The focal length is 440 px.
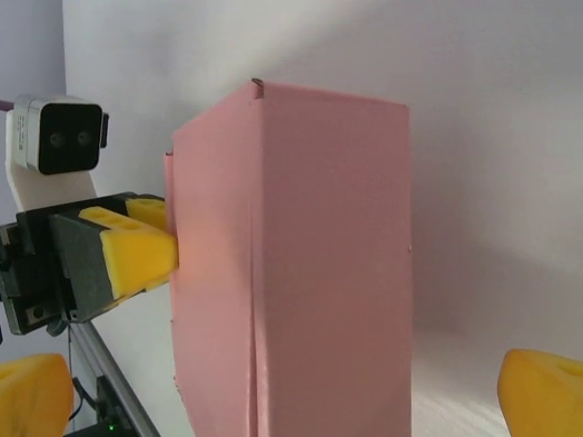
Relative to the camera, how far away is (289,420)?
0.312 feet

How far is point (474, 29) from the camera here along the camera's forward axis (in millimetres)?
129

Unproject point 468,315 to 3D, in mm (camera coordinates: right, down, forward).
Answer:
(57, 31, 141)

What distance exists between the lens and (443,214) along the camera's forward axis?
144 mm

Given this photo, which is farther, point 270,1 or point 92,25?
point 92,25

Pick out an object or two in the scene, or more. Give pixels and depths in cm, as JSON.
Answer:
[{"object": "box", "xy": [325, 276], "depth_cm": 9.5}]

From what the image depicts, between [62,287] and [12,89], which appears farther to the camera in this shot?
[12,89]

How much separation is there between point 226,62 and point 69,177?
11.2cm

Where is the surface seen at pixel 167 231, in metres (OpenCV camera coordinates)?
(-0.063, 0.007, 0.218)

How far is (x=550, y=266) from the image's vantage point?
120mm

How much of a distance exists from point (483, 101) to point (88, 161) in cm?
21.4

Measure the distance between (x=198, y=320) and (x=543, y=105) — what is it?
128mm

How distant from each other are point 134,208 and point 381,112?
7.65 inches

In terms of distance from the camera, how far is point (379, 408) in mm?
104

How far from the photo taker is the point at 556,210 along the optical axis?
117 millimetres

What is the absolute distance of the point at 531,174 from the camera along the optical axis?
0.12m

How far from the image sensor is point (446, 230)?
0.473 feet

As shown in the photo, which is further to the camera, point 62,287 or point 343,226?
point 62,287
